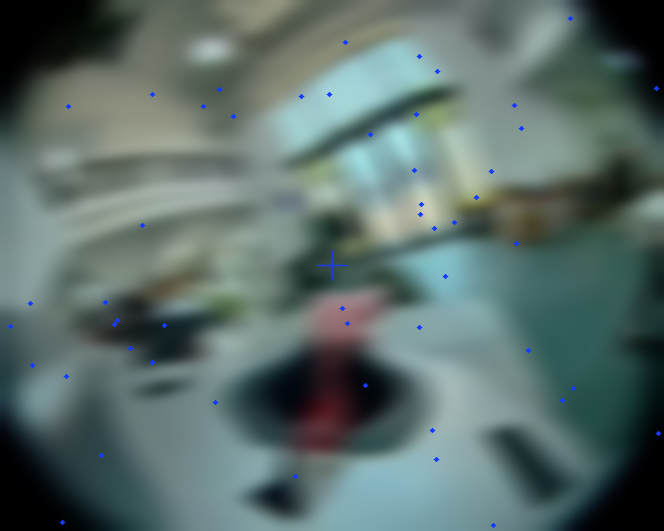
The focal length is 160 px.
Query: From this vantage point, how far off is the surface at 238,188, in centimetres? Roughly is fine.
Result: The estimated depth of the surface at 238,188 from the camera is 289 cm.
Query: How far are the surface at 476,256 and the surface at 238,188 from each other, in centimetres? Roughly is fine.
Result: Measured point to point, the surface at 476,256 and the surface at 238,188 are 455 cm apart.
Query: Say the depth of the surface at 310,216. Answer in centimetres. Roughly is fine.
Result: The surface at 310,216 lies at roughly 319 cm from the camera.
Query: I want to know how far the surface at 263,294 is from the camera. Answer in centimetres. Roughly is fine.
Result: The camera is separated from the surface at 263,294 by 396 cm.
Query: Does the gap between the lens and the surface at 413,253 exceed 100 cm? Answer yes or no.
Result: yes
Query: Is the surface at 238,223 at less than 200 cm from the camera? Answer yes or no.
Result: no
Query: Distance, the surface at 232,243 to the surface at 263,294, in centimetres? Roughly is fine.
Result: As the crow flies, the surface at 232,243 to the surface at 263,294 is 227 cm.
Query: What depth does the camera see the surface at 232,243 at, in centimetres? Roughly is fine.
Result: The surface at 232,243 lies at roughly 473 cm from the camera.
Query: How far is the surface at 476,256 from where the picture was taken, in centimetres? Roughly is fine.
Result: Measured from the camera, the surface at 476,256 is 177 cm away.
